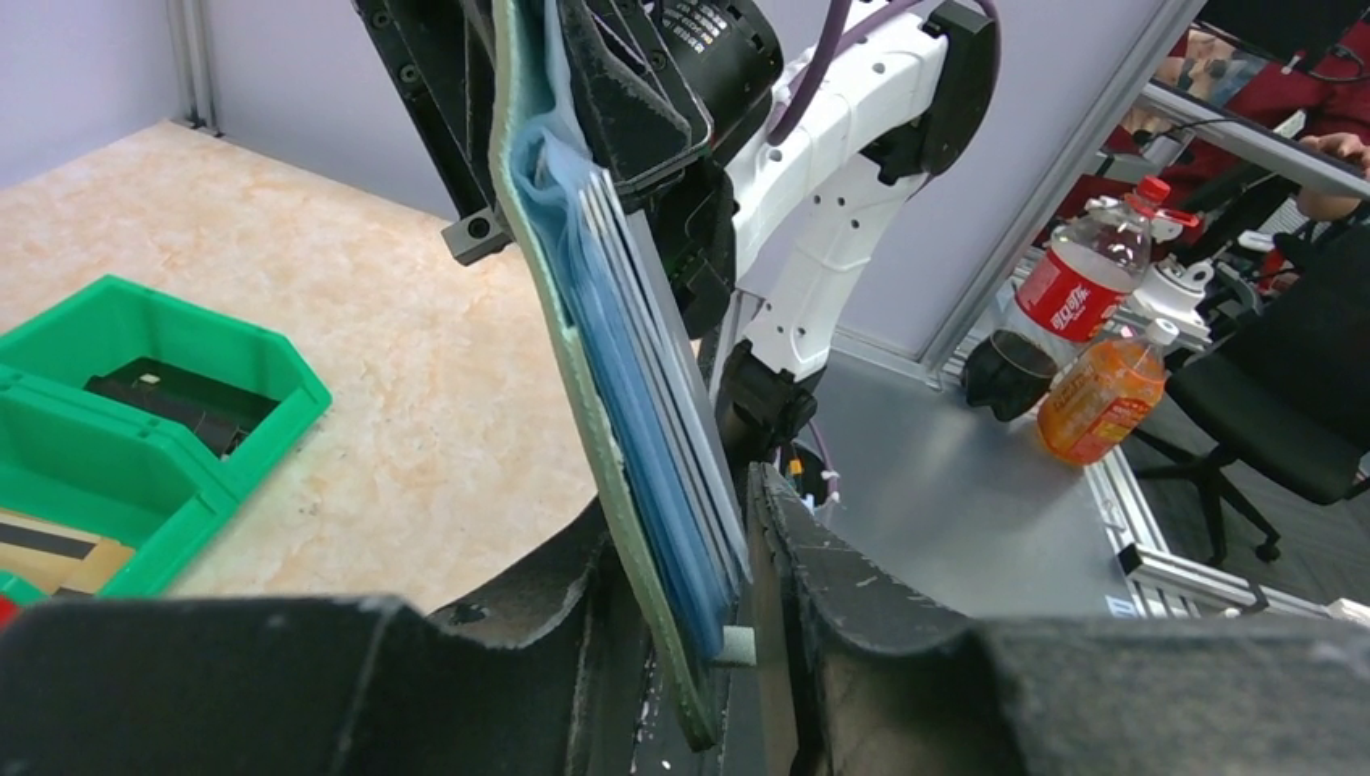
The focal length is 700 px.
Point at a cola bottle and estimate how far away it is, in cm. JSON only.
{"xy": [1081, 275], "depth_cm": 78.4}
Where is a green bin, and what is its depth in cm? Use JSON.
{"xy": [241, 364], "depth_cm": 55.8}
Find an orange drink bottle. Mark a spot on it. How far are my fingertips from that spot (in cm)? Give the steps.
Where the fingertips would meet: pixel (696, 479), depth ≈ 14.9 cm
Orange drink bottle: pixel (1099, 388), depth ≈ 84.2 cm
Forward = object depth - fingertip depth = 84.2 - 14.9 = 69.3 cm
Right of the fingertips ≈ 48.9 cm
Down from the fingertips ≈ -1.9 cm
Total distance = sqrt(forward^2 + right^2 + down^2) = sqrt(69.3^2 + 48.9^2 + (-1.9)^2) = 84.8 cm
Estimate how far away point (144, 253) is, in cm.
67.0
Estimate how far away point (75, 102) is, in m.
0.734
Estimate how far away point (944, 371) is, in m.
0.967
